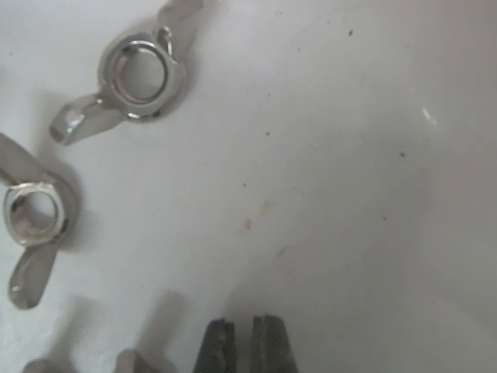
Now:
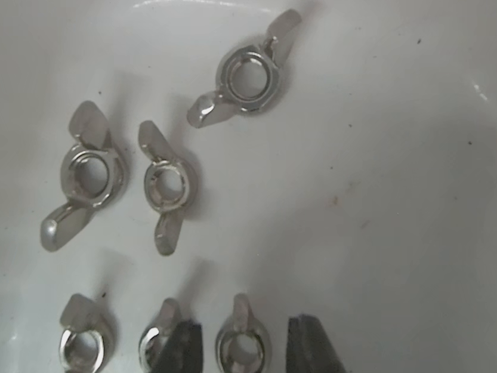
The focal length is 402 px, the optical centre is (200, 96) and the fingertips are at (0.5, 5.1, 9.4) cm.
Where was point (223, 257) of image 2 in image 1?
[111, 296]
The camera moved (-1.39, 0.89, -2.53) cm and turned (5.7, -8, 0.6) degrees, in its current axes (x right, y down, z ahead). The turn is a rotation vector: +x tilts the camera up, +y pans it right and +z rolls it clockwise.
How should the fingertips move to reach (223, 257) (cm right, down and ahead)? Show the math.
In image 1: (111, 296)
Lens distortion: small
Corrected for the turn = (111, 296) rotated by (-5.7, 8, -0.6) degrees = (168, 344)
Shift in y = 344 - 257 = 87 px
Pixels from centre = 344 - 96 = 248 px
Depth = (focal length * move down - pixels from centre * move ahead) / shift = (402 * 0.89 - 248 * (-2.53)) / 87 = (357.78 - (-627.44)) / 87 = 985.22 / 87 = 11.3 cm
Right of the camera: about 0.6 cm
Down from the camera: about 4.2 cm
Offset = (right, down, depth) - fingertips = (0.6, 4.2, 11.3) - (0.5, 5.1, 9.4) = (0.1, -0.9, 1.9) cm
Is that point where the fingertips would close? no
